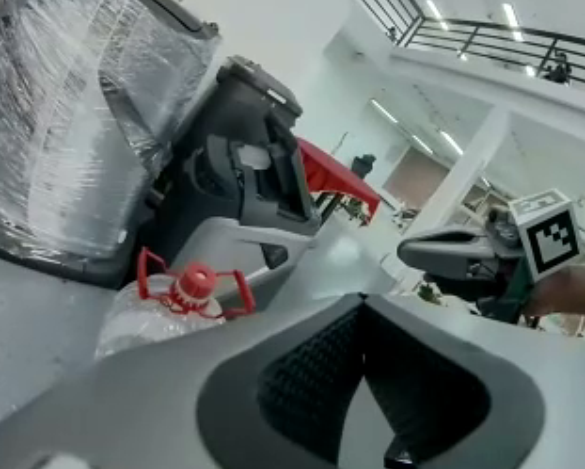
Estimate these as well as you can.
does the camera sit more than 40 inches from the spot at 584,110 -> Yes.
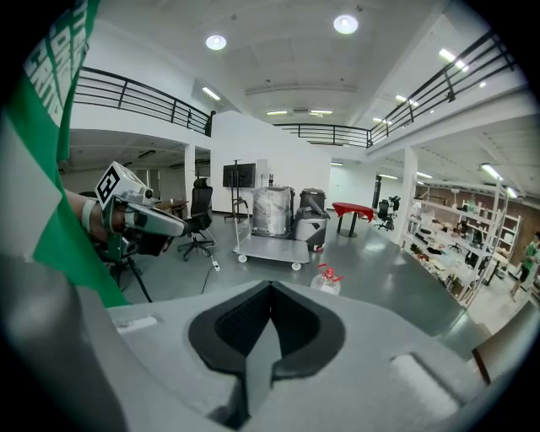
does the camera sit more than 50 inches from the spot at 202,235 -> Yes.
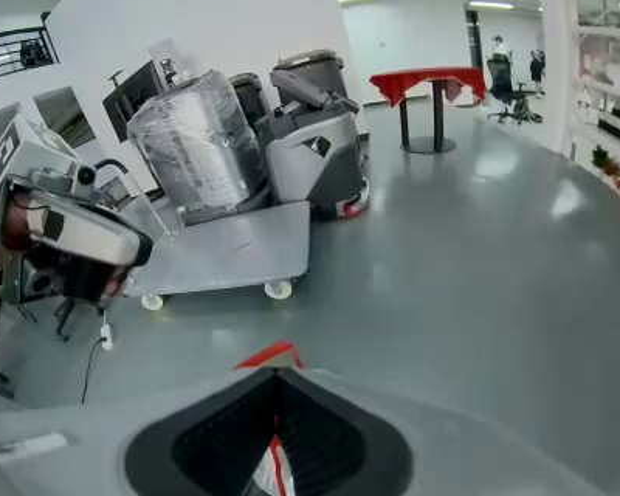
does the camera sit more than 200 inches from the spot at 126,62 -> No.
